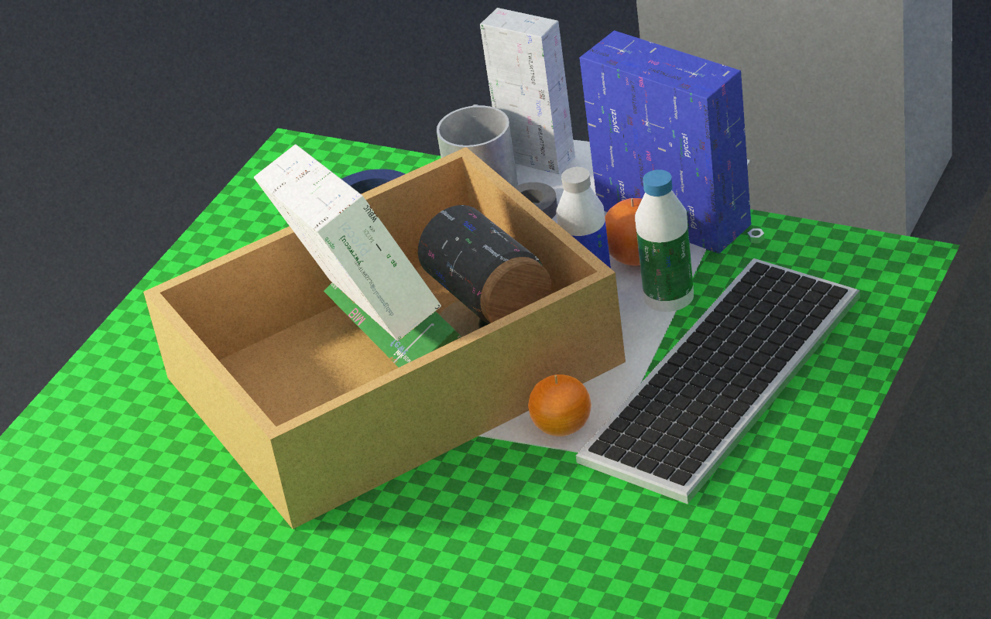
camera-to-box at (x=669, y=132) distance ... 242 cm
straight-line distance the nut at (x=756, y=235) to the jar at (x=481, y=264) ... 37 cm
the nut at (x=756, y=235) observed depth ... 250 cm
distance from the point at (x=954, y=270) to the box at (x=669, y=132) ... 47 cm
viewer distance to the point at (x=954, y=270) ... 204 cm
